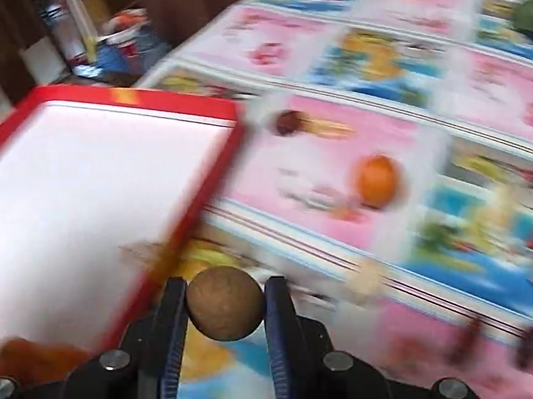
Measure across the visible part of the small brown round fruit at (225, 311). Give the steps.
Physical size ≈ 2.3 cm
Opposite edges: (225, 266), (225, 341)
Size in the image = 341 − 266 = 75 px
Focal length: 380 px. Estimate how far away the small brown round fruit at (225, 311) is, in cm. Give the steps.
Distance = focal length × physical size / size in the image = 380 × 2.3 / 75 = 11.7 cm
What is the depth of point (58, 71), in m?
2.497
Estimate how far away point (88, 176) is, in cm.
31.6
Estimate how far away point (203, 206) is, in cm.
27.0
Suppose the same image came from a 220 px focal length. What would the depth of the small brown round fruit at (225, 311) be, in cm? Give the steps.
Distance = focal length × physical size / size in the image = 220 × 2.3 / 75 = 6.7 cm
